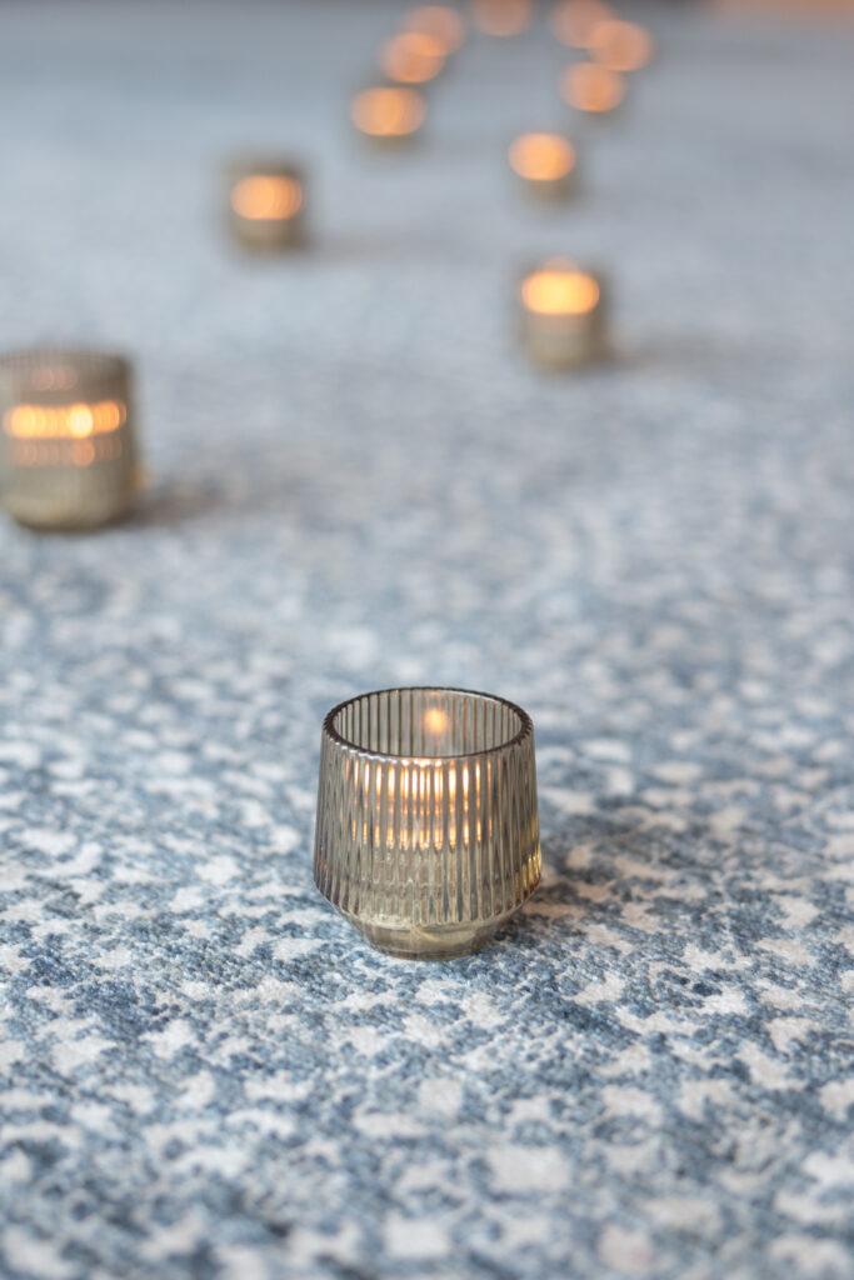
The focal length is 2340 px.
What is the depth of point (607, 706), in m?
1.10
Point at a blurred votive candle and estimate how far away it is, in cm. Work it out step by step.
Location: (563, 315)
Opposite edges: (553, 259), (570, 368)
Size in pixels = √((570 - 553)² + (368 - 259)²) = 110 px
Actual size ≈ 7.4 cm
Distance = focal length × actual size / size in pixels = 2340 × 7.4 / 110 = 157.4 cm
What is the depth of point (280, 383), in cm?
155.0
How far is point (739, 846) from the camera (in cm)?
99.7
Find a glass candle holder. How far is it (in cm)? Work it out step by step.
Location: (428, 816)
Opposite edges: (428, 689), (428, 958)
Size in pixels = 958 - 689 = 269 px
Actual size ≈ 10.4 cm
Distance = focal length × actual size / size in pixels = 2340 × 10.4 / 269 = 90.5 cm
